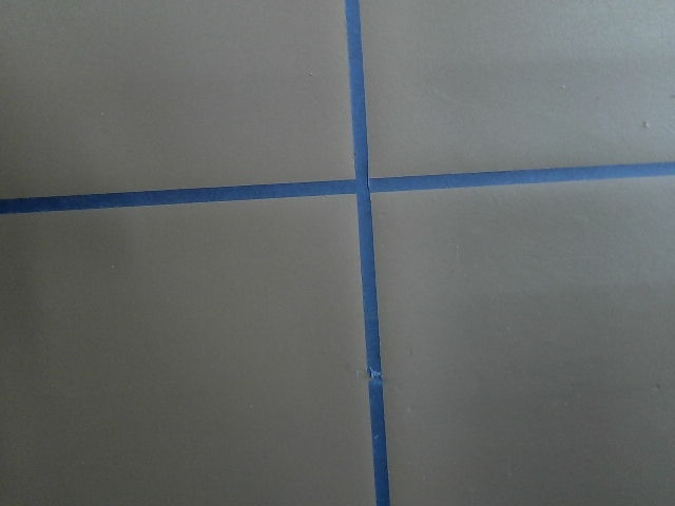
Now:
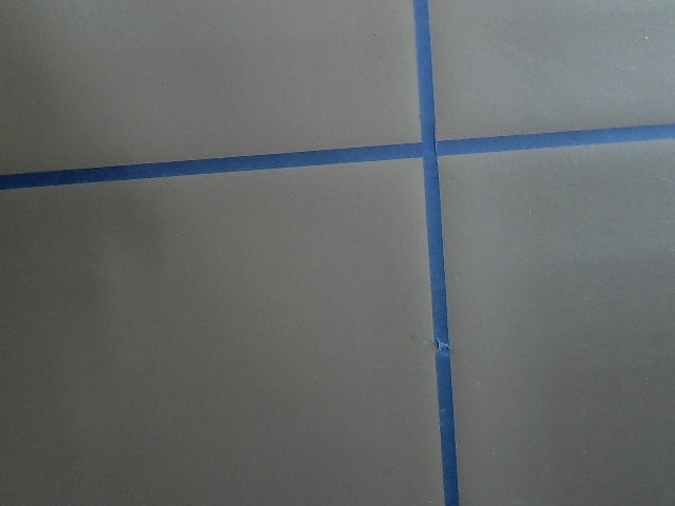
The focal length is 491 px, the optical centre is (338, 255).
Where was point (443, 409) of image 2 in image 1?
[375, 436]
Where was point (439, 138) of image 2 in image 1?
[372, 176]
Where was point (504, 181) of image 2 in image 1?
[433, 218]
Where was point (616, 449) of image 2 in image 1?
[538, 471]
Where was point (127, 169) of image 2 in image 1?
[61, 200]
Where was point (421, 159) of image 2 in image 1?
[355, 195]
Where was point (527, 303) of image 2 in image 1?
[455, 333]
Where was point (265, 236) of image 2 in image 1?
[202, 268]
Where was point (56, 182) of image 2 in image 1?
out of view
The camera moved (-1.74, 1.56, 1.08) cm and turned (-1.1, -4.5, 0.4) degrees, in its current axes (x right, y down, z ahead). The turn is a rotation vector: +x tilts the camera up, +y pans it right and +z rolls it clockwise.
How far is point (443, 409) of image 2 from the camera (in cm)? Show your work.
Match in image 1: (375, 436)
Lens distortion: small
With the camera's turn undone = (375, 436) rotated by (1.1, 4.5, -0.4) degrees = (415, 427)
Disparity in x = 415 - 443 = -28 px
Pixels from centre = 415 - 338 = 77 px
Depth = (focal length * move right - pixels from centre * move ahead) / disparity = (491 * (-1.74) - 77 * 1.08) / (-28) = (-854.34 - 83.16) / (-28) = -937.5 / (-28) = 33.5 cm
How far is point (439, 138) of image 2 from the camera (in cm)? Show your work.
Match in image 1: (372, 176)
Lens distortion: small
With the camera's turn undone = (372, 176) rotated by (1.1, 4.5, -0.4) degrees = (411, 165)
Disparity in x = 411 - 439 = -28 px
Pixels from centre = 411 - 338 = 73 px
Depth = (focal length * move right - pixels from centre * move ahead) / disparity = (491 * (-1.74) - 73 * 1.08) / (-28) = (-854.34 - 78.84) / (-28) = -933.18 / (-28) = 33.3 cm
